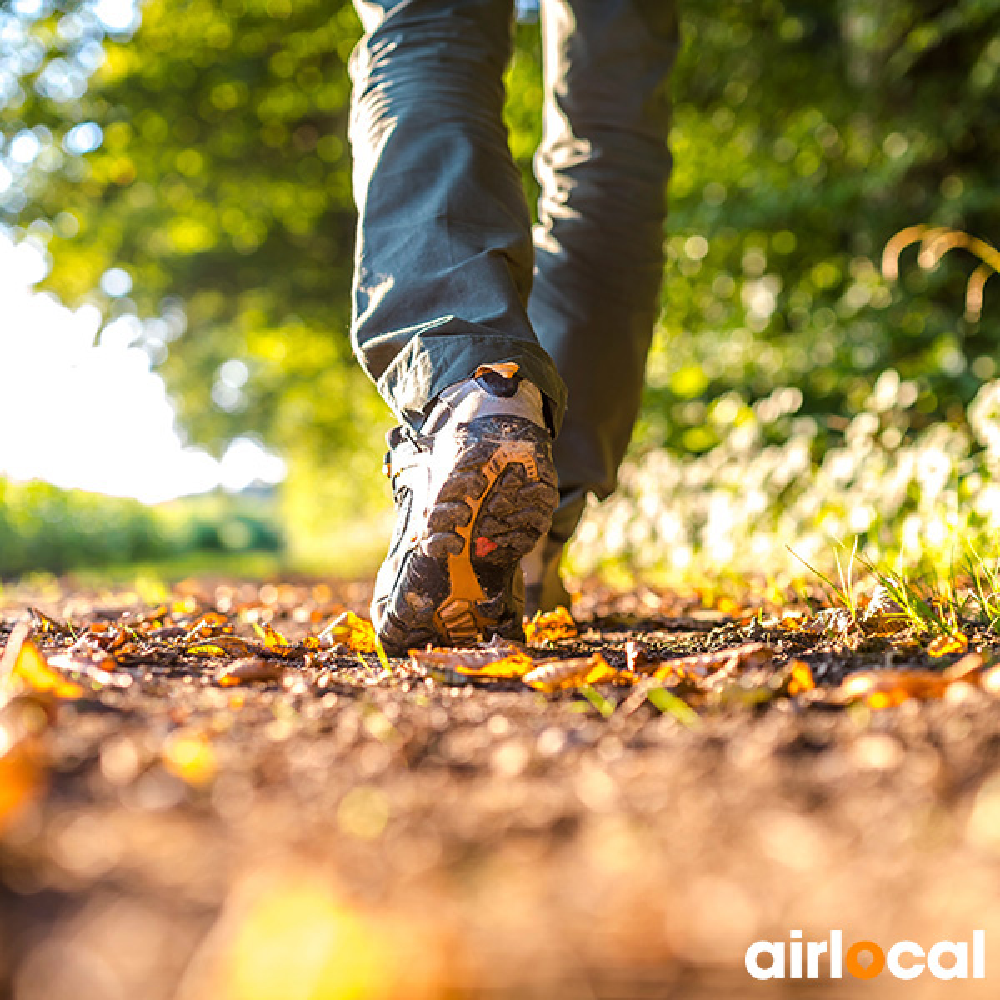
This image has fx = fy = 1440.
Do you know how wide the hiking boot located at (465, 515) is (mm)?
123
How big is the orange autumn leaf located at (472, 664) along its longest side (mm)?
96
